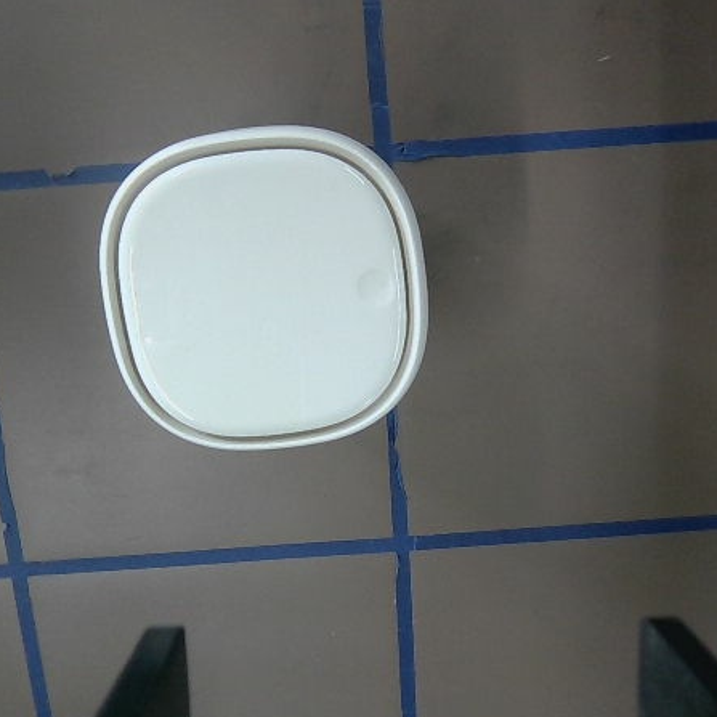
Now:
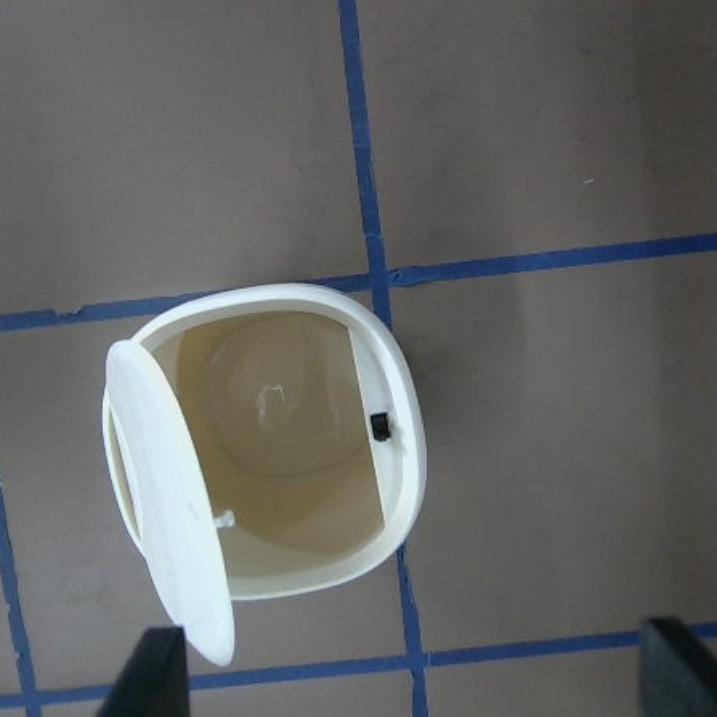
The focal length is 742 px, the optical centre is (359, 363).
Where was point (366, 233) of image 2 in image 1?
[372, 103]
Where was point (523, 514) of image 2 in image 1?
[517, 401]
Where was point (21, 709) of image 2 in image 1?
[7, 580]
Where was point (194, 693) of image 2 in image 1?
[182, 569]
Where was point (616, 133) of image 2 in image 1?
[635, 9]
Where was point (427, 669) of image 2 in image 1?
[413, 553]
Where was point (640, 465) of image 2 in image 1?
[636, 357]
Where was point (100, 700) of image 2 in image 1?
[87, 572]
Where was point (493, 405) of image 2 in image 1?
[492, 289]
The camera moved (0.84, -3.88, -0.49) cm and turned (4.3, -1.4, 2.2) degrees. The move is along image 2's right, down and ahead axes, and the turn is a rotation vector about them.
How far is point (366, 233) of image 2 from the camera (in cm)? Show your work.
Match in image 1: (372, 103)
Lens distortion: small
With the camera's turn undone = (372, 103) rotated by (-4.3, 1.4, -2.2) degrees = (381, 163)
Parallax in y = 163 − 233 = -70 px
Pixels from centre = 163 − 363 = -200 px
Depth = (focal length × move down − pixels from centre × move ahead) ÷ parallax = (742 × (-3.88) − (-200) × (-0.49)) ÷ (-70) = (-2878.96 − 98) ÷ (-70) = -2976.96 ÷ (-70) = 42.5 cm
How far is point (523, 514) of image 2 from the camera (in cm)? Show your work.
Match in image 1: (517, 401)
Lens distortion: small
With the camera's turn undone = (517, 401) rotated by (-4.3, 1.4, -2.2) degrees = (540, 451)
Parallax in y = 451 − 514 = -63 px
Pixels from centre = 451 − 363 = 88 px
Depth = (focal length × move down − pixels from centre × move ahead) ÷ parallax = (742 × (-3.88) − 88 × (-0.49)) ÷ (-63) = (-2878.96 − (-43.12)) ÷ (-63) = -2835.84 ÷ (-63) = 45.0 cm
